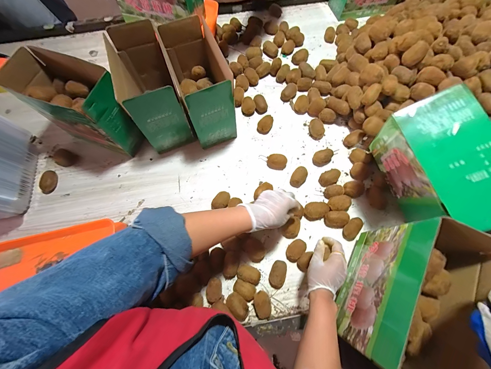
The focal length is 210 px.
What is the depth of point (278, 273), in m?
0.51
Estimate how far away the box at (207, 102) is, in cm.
60.3
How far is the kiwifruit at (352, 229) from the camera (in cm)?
57.8
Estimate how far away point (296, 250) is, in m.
0.55
